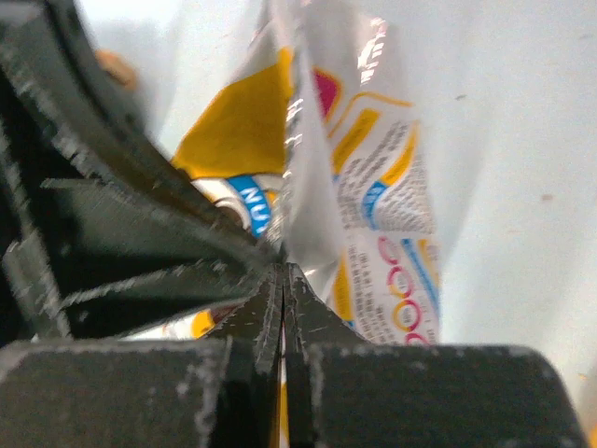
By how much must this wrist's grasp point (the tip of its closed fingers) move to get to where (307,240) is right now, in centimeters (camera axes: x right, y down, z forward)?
(0.9, -1.1, 1.1)

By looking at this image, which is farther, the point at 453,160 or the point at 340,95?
the point at 453,160

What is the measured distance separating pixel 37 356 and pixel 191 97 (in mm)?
402

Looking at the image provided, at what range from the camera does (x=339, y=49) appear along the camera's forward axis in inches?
6.63

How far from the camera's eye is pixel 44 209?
0.335ft

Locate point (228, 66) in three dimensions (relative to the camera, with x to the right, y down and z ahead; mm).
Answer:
(-71, -158, 401)

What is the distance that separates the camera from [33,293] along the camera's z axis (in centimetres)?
10.8

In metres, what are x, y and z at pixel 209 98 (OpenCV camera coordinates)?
(-0.090, -0.126, 0.400)

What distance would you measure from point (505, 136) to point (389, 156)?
0.760ft

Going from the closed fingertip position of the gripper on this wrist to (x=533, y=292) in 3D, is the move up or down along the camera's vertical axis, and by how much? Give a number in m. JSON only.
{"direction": "down", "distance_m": 0.044}

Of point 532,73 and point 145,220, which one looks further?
point 532,73

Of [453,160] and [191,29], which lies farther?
[191,29]

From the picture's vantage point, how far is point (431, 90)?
0.384 metres

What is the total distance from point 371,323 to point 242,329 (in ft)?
0.421

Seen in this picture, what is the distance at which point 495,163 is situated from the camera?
0.375m

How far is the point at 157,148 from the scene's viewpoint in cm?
13.1

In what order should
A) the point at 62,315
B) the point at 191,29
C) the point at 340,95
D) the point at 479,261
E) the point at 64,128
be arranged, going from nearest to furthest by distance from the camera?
the point at 64,128, the point at 62,315, the point at 340,95, the point at 479,261, the point at 191,29

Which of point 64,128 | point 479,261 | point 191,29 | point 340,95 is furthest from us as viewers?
point 191,29

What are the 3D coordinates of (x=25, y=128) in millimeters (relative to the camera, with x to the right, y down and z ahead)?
(-64, -22, 91)

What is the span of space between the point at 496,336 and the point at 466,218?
109mm

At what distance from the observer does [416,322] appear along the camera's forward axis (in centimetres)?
21.5

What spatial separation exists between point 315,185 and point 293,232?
2.1cm

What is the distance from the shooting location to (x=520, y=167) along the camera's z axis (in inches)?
14.70

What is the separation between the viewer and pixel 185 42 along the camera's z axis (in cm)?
40.6

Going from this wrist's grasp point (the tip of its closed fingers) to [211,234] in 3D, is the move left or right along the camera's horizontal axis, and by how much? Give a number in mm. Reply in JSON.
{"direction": "left", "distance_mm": 23}

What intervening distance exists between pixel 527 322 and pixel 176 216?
1.171ft

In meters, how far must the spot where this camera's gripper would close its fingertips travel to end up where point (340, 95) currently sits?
0.082
